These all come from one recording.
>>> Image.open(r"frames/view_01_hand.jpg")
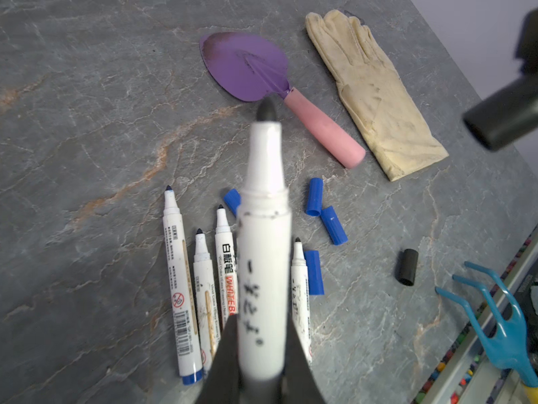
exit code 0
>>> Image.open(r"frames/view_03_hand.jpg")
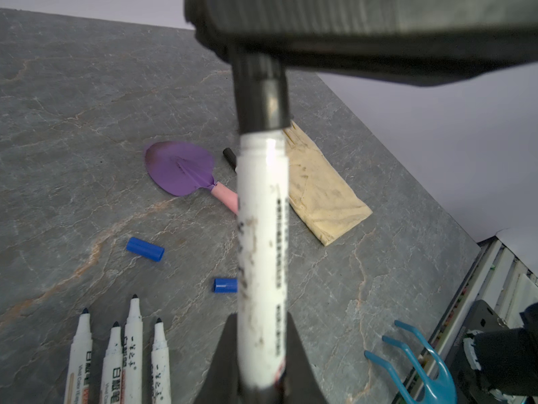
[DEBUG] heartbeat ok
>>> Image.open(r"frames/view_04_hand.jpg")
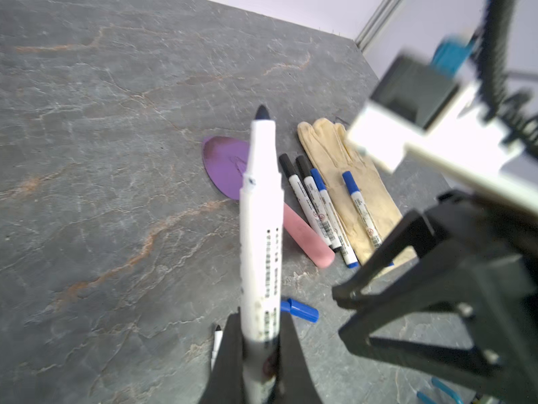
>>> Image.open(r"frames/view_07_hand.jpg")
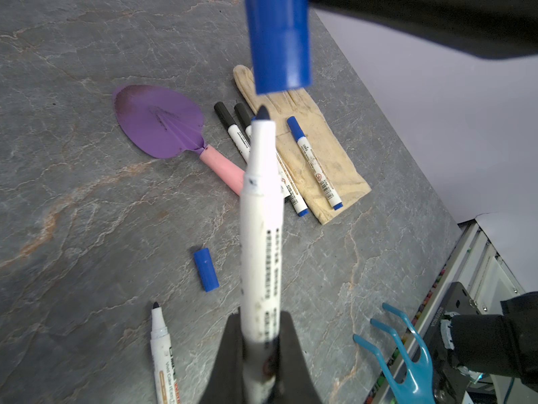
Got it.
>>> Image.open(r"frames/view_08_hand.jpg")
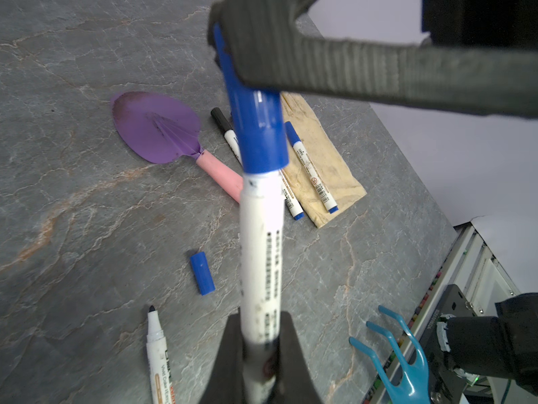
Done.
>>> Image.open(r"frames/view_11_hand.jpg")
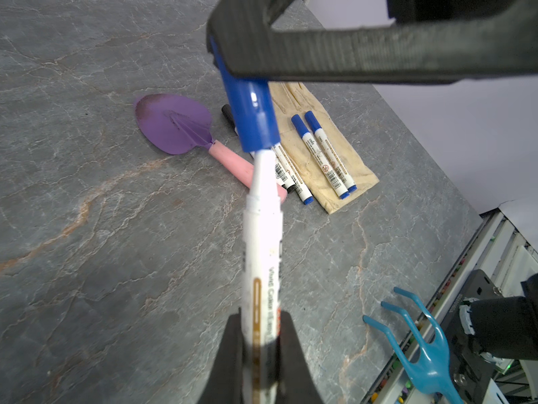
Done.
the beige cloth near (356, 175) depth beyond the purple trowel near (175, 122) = 12.0 centimetres
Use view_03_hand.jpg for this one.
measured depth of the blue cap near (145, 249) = 22.2 centimetres
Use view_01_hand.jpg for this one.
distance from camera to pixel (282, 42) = 29.2 centimetres
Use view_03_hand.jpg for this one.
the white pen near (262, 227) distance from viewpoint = 5.5 centimetres
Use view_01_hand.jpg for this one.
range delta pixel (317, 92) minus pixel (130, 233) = 12.8 centimetres
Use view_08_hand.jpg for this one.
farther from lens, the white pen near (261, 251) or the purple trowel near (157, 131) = the purple trowel
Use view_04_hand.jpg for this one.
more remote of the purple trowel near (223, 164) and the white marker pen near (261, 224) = the purple trowel
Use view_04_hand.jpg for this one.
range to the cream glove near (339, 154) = 37.9 centimetres
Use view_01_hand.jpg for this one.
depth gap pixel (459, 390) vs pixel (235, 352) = 16.3 centimetres
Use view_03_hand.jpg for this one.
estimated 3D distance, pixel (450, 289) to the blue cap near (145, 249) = 44.8 centimetres
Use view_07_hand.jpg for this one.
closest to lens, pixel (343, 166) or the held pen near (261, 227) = the held pen near (261, 227)
